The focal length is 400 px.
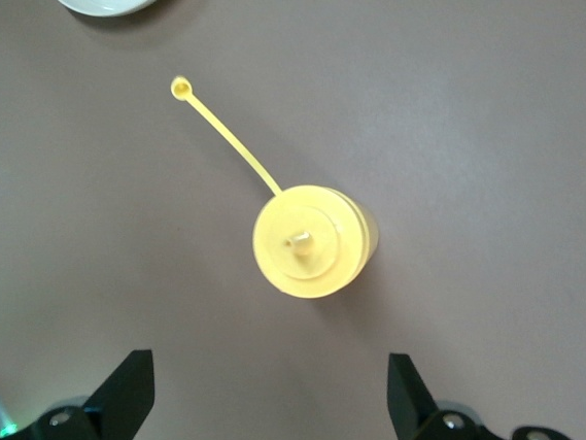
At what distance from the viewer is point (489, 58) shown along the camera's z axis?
13.31 inches

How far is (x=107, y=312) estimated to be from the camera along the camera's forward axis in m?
0.44

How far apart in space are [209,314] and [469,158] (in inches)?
11.36

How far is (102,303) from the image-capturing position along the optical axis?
0.44m

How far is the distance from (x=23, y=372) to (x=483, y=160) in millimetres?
544

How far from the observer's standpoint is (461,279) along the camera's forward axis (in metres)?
0.35

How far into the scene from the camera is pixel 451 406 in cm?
34.9

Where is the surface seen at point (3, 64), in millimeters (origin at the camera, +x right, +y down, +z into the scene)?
(-341, -183, 471)

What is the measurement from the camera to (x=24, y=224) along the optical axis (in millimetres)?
464

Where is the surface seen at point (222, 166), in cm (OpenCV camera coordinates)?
(-7.0, -5.4, 40.1)

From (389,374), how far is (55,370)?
0.45m

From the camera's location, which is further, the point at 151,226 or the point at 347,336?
the point at 151,226

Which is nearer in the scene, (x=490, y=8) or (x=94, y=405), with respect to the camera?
(x=94, y=405)

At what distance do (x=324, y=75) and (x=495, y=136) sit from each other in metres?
0.16

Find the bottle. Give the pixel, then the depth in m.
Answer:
(309,239), 0.204 m

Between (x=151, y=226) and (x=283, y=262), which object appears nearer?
(x=283, y=262)

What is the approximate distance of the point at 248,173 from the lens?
0.39 metres

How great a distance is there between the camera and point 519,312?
1.097 ft
